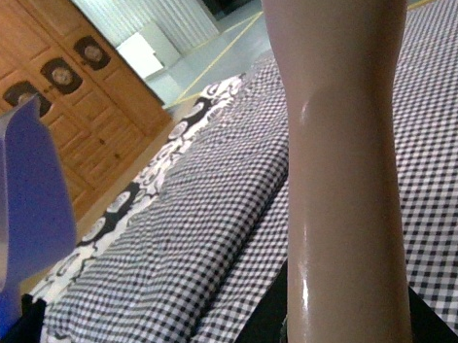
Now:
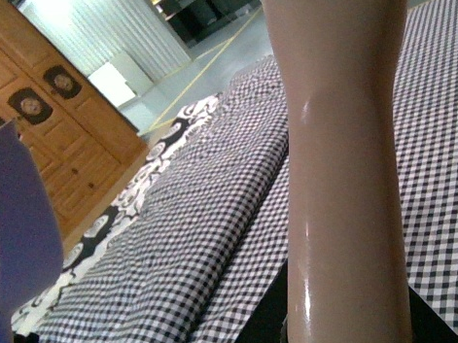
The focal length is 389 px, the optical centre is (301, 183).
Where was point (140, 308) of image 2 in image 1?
[154, 290]
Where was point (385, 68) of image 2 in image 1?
on the gripper
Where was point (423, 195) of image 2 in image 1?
[436, 202]
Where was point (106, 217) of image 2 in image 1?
[128, 193]
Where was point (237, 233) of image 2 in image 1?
[250, 224]
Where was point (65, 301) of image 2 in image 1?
[86, 276]
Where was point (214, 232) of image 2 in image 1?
[227, 221]
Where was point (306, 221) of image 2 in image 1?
moved
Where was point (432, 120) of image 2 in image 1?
[453, 121]
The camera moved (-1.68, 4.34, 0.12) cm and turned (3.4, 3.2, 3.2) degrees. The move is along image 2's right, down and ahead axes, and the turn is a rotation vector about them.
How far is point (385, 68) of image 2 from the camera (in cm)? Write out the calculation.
Same point in image 1: it moves with the camera, so can't triangulate
Estimated depth ≈ 8.5 cm
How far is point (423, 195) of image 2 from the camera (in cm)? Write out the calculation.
Same point in image 1: (436, 202)
Lens distortion: small
With the camera's turn undone = (436, 202) rotated by (-3.4, -3.2, -3.2) degrees = (414, 218)
Shift in y = 218 − 195 = 23 px
Pixels from centre = 218 − 183 = 35 px
Depth = (focal length × move down − pixels from centre × move ahead) ÷ shift = (389 × 4.34 − 35 × 0.12) ÷ 23 = (1688.26 − 4.2) ÷ 23 = 1684.06 ÷ 23 = 73.2 cm
